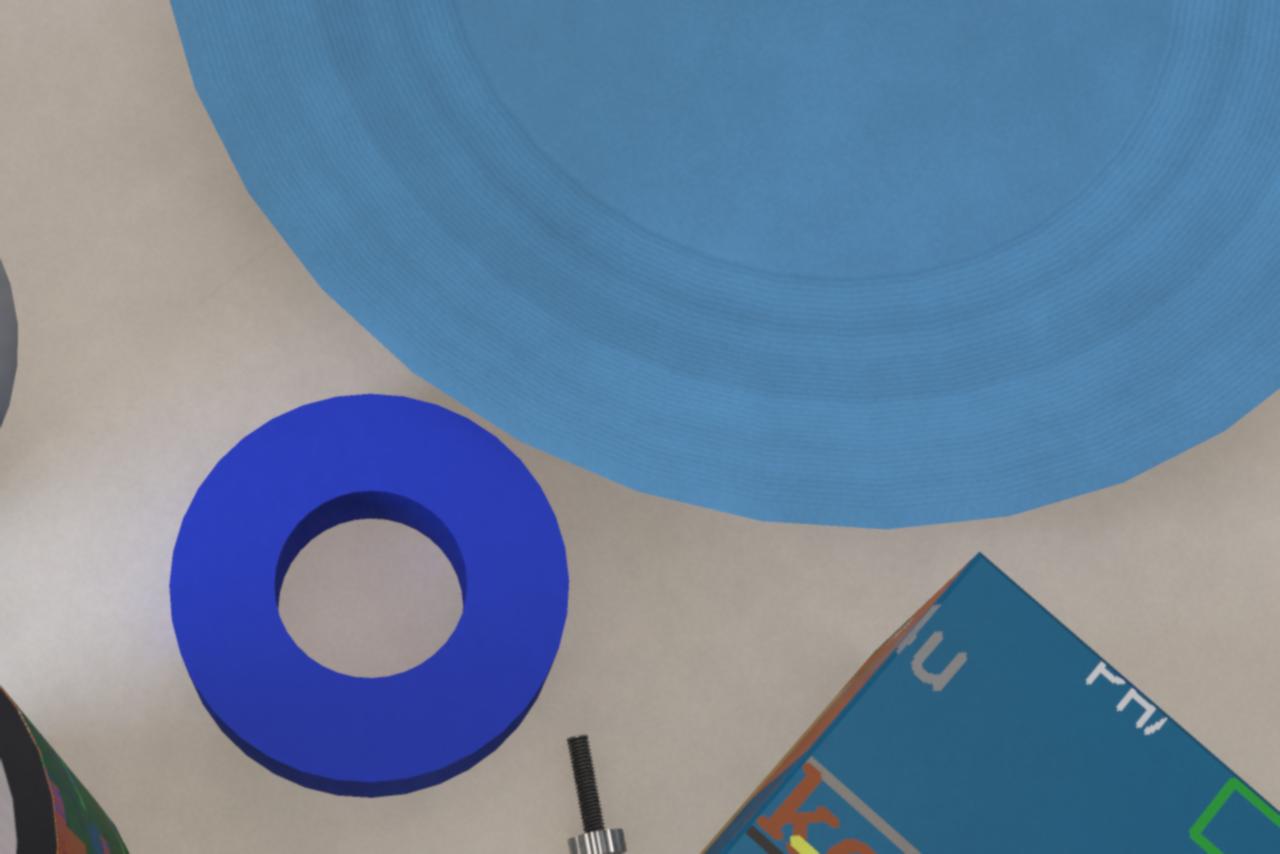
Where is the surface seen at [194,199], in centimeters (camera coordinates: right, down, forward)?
(-8.1, -4.2, 42.5)

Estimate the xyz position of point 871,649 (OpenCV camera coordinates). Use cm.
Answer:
(4.1, 4.0, 41.5)

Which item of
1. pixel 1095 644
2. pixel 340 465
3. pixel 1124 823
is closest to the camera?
pixel 1124 823

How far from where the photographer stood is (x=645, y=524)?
0.417 m

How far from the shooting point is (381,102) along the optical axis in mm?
422

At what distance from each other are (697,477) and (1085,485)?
6.8 centimetres

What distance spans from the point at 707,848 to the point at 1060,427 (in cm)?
9.8

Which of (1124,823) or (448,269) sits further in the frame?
(448,269)

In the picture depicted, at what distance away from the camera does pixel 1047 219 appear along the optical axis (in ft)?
1.437

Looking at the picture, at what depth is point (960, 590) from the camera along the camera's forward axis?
1.113ft

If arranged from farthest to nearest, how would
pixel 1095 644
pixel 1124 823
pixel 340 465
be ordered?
pixel 1095 644, pixel 340 465, pixel 1124 823

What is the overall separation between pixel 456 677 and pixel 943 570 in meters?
0.093

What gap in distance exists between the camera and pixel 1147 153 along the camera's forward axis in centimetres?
44.3

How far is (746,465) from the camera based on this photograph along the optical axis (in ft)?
1.318

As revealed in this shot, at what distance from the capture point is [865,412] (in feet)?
1.353

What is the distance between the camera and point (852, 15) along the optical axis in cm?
44.6

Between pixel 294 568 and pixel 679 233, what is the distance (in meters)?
0.093

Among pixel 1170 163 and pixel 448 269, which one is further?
pixel 1170 163

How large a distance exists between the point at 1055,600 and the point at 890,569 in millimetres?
31

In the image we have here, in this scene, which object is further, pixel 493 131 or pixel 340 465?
pixel 493 131

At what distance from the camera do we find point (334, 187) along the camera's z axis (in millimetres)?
410

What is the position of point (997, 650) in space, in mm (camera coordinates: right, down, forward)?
(52, 32, 337)
